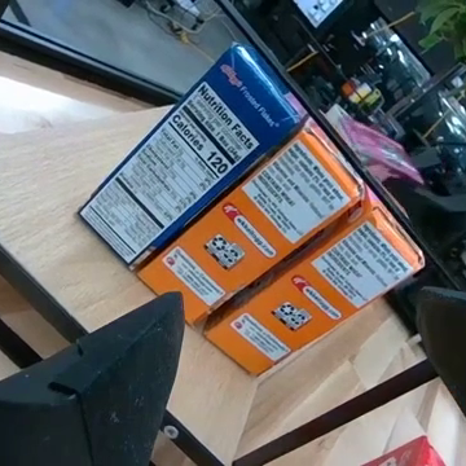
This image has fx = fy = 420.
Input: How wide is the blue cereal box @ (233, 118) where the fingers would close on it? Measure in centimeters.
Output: 4.0 centimeters
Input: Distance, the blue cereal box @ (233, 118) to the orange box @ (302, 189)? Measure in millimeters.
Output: 41 millimeters
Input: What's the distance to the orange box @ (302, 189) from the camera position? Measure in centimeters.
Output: 17.9 centimeters
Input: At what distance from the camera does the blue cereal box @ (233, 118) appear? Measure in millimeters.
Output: 171 millimeters
